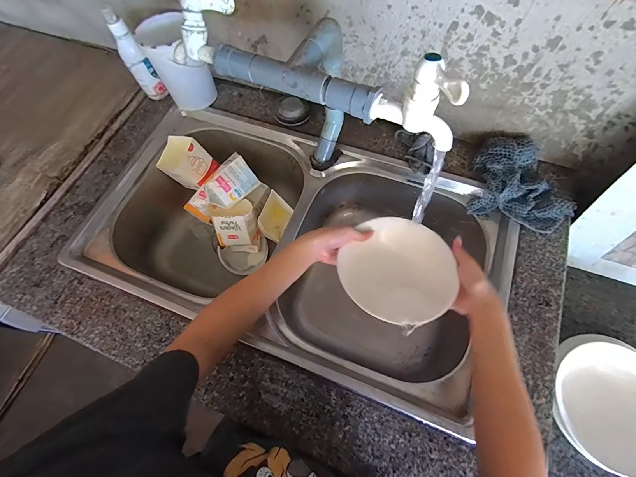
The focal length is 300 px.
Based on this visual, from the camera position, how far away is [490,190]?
20.87 inches

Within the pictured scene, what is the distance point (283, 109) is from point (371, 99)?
34.4 centimetres

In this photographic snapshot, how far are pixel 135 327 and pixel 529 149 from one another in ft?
2.376

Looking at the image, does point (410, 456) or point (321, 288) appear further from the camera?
point (321, 288)

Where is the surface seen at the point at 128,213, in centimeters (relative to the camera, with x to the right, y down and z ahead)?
(-38.0, -5.0, 59.8)

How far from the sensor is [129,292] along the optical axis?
50.1 cm

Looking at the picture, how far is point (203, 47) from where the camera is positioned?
41.0cm

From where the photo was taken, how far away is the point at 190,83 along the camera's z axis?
0.610 meters

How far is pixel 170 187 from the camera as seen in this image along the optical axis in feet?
2.181

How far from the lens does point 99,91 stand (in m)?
0.700

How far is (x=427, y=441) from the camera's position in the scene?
40.2 cm

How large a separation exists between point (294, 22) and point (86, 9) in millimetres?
541

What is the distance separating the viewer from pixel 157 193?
64.2 cm

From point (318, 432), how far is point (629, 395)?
48.3 cm

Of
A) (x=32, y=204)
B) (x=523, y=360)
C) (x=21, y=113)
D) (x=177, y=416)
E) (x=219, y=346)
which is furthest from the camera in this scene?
(x=21, y=113)

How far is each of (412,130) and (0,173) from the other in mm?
798

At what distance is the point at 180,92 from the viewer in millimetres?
628

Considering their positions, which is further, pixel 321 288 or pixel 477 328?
pixel 321 288

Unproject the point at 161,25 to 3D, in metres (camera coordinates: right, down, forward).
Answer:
(-0.288, -0.392, 0.548)

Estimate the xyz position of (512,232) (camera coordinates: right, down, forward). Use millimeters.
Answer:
(332, -11, 508)

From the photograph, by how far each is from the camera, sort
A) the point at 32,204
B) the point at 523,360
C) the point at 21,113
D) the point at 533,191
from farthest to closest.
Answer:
the point at 21,113 → the point at 32,204 → the point at 533,191 → the point at 523,360

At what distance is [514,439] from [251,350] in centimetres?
34.2

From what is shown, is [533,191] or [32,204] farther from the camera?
[32,204]
